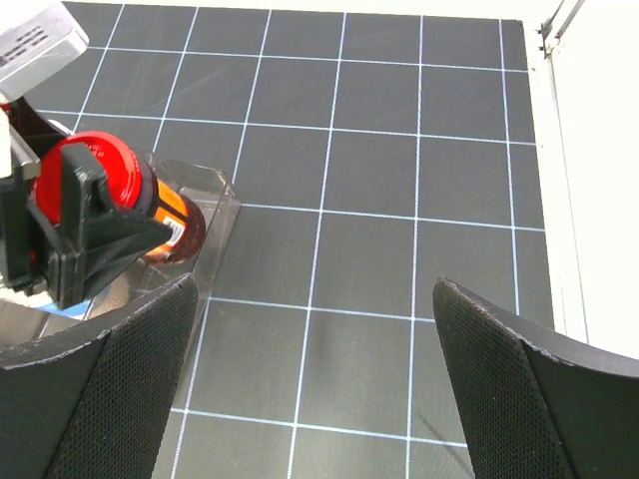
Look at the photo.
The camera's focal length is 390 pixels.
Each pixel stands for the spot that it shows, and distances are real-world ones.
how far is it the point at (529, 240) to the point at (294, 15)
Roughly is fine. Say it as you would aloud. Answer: four hundred twenty-two millimetres
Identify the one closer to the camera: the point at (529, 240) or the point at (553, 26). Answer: the point at (529, 240)
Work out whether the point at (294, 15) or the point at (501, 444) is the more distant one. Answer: the point at (294, 15)
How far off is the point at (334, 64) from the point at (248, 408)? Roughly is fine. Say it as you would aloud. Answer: four hundred seventeen millimetres
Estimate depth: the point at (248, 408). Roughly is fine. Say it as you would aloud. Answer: three hundred sixty-three millimetres
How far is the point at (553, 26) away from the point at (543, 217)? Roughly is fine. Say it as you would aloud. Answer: two hundred ninety-four millimetres
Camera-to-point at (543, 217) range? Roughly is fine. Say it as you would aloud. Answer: four hundred nineteen millimetres
